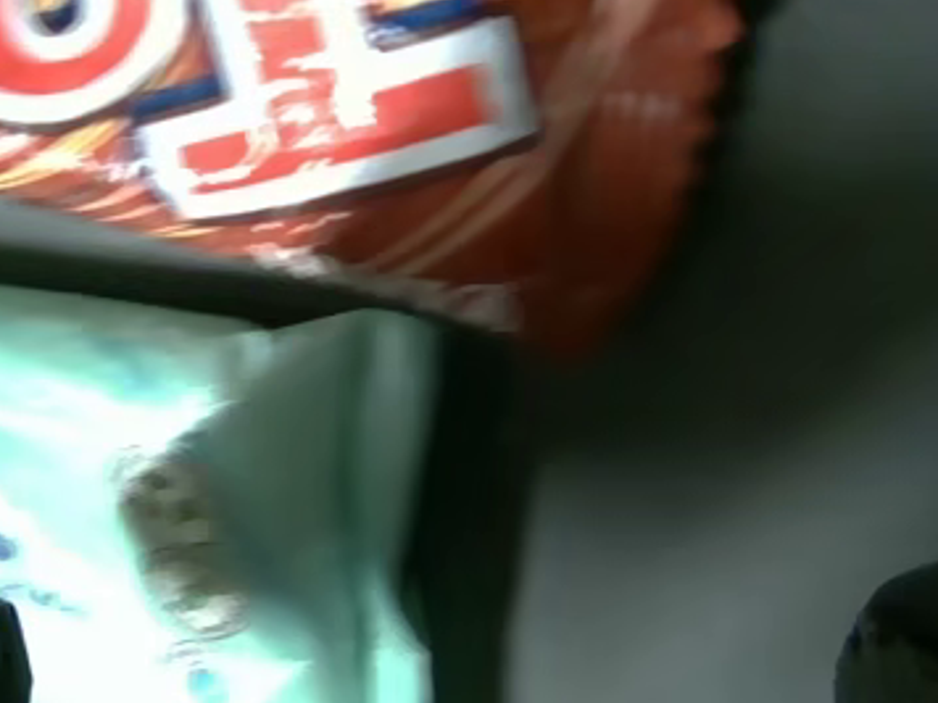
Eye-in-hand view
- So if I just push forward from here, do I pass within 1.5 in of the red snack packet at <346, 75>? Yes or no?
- no
